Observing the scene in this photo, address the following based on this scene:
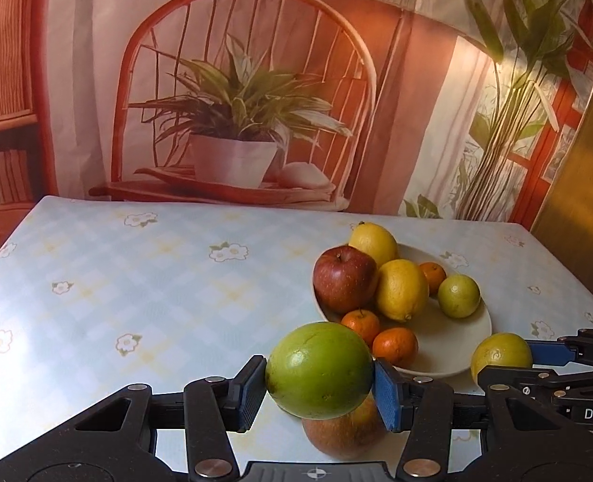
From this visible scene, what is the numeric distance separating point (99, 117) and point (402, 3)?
49.5 cm

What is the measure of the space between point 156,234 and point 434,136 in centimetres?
49.1

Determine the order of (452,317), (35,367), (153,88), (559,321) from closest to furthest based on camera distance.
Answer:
(35,367) → (452,317) → (559,321) → (153,88)

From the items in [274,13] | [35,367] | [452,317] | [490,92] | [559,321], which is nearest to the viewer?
[35,367]

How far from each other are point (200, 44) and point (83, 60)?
0.187m

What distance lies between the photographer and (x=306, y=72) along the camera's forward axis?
1.615 ft

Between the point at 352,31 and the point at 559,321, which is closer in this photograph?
the point at 559,321

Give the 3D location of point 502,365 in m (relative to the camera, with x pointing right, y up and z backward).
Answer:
(0.139, -0.081, -0.199)

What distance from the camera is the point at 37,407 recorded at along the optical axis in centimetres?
20.1

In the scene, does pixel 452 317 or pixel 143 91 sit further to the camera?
pixel 143 91

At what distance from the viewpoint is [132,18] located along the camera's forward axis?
0.399 meters

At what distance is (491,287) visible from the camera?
42.9cm

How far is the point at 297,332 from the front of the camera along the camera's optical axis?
0.144m

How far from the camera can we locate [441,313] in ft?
1.189

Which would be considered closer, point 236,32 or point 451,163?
point 236,32

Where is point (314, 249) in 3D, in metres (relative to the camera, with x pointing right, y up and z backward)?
(0.022, -0.010, -0.435)

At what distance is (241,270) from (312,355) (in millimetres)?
256

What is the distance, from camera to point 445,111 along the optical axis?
563 millimetres

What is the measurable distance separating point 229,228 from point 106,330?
0.206m

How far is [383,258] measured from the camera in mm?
361

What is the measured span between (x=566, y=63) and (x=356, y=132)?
0.490 meters

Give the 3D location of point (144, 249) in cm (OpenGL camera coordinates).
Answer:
(-17.5, -0.7, -38.3)

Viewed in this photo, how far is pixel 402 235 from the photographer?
1.645 ft
